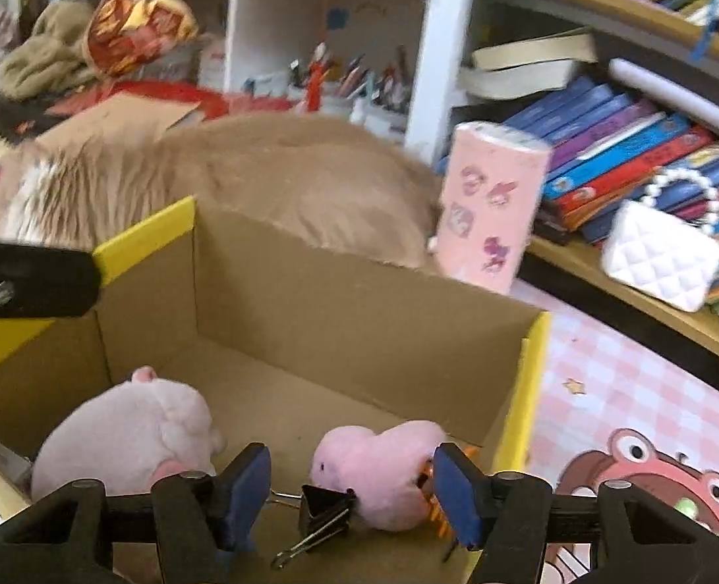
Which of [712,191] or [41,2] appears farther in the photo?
[41,2]

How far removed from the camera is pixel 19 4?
5.408 ft

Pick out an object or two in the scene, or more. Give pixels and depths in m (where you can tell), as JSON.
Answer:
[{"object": "pink sticker-covered cylinder", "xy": [491, 207], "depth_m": 0.406}, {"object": "fluffy orange-and-white cat", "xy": [248, 176], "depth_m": 0.432}, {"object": "black binder clip", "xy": [319, 518], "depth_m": 0.222}, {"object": "darker pink plush", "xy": [380, 471], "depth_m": 0.234}, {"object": "pale pink plush pig", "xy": [128, 432]}]

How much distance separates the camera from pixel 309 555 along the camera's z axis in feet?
0.771

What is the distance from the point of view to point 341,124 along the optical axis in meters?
0.494

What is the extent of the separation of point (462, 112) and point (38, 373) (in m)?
0.509

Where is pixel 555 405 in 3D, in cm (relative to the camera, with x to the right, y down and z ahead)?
(15.8, 8.8, 36.6)

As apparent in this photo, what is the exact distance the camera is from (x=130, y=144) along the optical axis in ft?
1.369

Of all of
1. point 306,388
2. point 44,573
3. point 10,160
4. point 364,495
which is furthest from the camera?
point 10,160

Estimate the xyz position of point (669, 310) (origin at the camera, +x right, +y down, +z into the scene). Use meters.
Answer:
(0.331, 0.013, 0.452)

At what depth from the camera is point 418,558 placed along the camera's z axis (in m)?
0.238

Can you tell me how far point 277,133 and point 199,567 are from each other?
1.503 ft

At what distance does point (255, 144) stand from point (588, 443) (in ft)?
1.291

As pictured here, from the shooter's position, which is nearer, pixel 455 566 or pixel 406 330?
pixel 455 566

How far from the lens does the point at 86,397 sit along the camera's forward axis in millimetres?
264

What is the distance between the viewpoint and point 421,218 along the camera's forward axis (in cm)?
46.7

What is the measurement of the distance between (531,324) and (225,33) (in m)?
0.795

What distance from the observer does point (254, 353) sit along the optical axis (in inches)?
14.00
